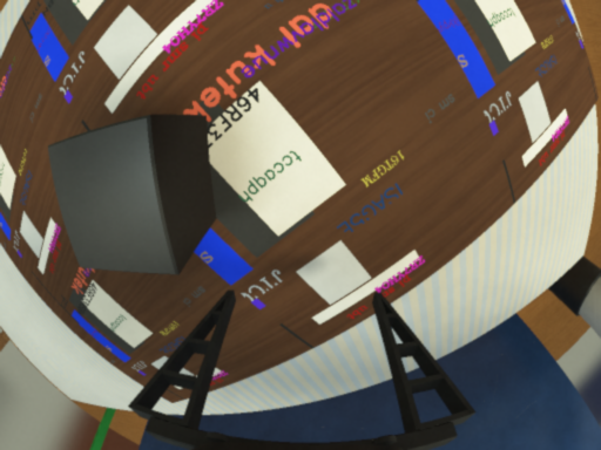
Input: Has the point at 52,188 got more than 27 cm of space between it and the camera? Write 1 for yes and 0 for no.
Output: 0
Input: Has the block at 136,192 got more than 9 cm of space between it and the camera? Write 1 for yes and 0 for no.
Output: 0
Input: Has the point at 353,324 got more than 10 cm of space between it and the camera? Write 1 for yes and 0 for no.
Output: 1
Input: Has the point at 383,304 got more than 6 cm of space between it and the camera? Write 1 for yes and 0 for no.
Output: 1
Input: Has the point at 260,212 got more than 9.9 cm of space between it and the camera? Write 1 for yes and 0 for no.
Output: 1
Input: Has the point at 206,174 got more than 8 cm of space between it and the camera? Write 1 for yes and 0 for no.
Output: 1
